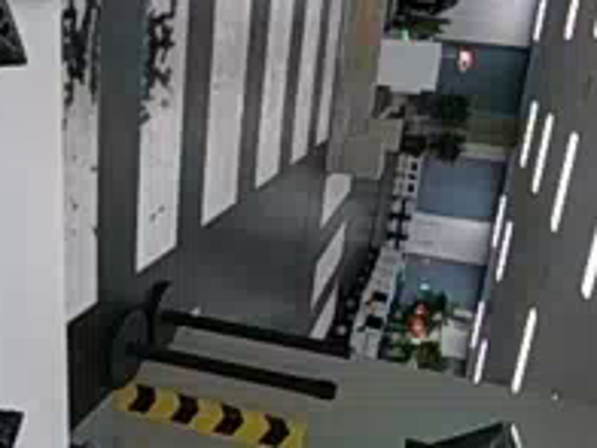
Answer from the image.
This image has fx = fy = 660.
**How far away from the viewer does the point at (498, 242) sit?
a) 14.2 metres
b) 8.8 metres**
a) 14.2 metres

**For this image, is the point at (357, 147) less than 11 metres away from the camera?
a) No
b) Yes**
b) Yes

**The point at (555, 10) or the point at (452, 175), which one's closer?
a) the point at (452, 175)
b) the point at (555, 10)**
b) the point at (555, 10)

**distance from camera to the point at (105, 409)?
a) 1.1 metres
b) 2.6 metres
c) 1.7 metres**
b) 2.6 metres

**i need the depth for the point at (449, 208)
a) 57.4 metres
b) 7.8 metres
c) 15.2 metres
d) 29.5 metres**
c) 15.2 metres

